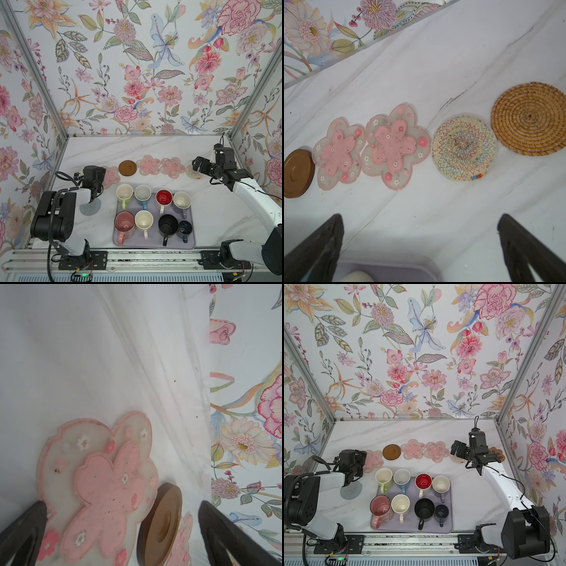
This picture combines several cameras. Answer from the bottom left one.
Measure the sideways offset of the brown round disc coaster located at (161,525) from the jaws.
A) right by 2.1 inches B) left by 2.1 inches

A)

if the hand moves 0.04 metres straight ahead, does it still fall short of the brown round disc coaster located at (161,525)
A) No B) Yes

B)

